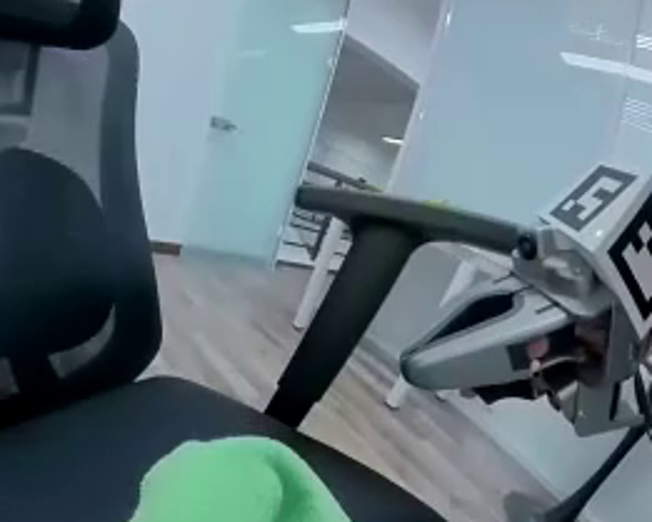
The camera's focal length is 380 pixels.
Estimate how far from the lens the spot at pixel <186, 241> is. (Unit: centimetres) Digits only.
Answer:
284.3
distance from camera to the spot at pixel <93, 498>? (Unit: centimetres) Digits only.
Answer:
18.8
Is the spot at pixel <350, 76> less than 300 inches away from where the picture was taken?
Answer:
Yes.
